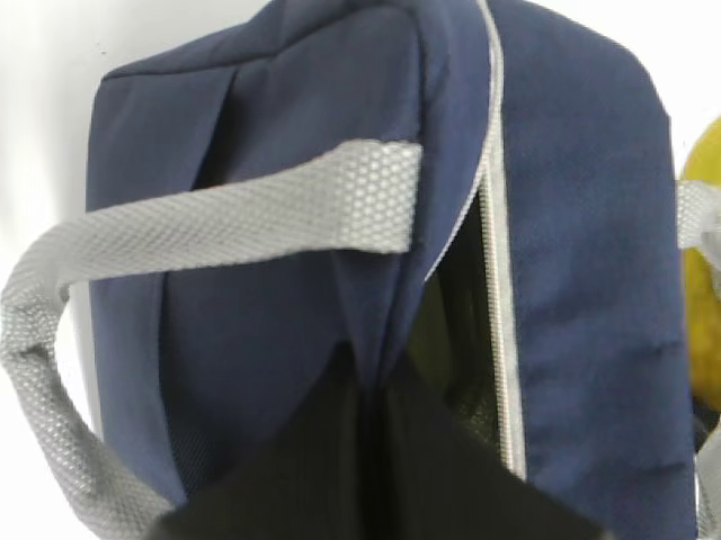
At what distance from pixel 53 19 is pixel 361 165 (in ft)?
0.825

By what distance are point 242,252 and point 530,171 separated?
0.062 m

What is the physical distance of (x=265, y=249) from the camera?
10.4 centimetres

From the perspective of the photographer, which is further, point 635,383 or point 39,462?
point 39,462

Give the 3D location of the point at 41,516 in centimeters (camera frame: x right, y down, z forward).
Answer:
(-16.1, 13.4, 28.1)

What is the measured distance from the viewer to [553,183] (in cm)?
12.0

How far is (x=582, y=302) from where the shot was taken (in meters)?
0.126

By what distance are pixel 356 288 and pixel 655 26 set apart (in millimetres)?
445

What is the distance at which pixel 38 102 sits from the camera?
0.272 metres

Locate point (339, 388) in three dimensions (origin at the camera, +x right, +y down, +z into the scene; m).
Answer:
(-0.004, 0.023, 0.094)

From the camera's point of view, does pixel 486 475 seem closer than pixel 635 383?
Yes

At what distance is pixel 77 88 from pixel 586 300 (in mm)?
262

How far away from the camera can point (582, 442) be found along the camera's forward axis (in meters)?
0.127

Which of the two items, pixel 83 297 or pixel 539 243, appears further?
pixel 83 297

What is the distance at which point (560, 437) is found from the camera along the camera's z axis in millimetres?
125

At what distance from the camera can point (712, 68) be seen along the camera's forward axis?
0.472 m

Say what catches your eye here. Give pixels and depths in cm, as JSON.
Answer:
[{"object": "lunch bag", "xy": [272, 249], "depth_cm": 10.3}]

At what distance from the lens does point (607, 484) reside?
0.419 ft
